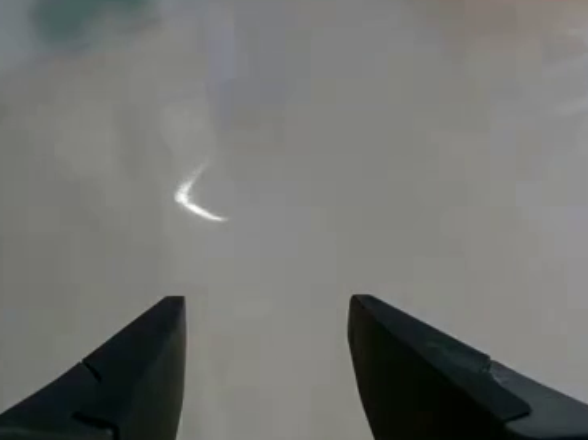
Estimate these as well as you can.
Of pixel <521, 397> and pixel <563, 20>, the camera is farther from pixel <563, 20>.
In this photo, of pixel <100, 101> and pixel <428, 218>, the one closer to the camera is pixel <428, 218>.
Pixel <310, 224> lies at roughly 0.29 metres from the camera.
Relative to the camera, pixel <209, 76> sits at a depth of 0.36 metres.
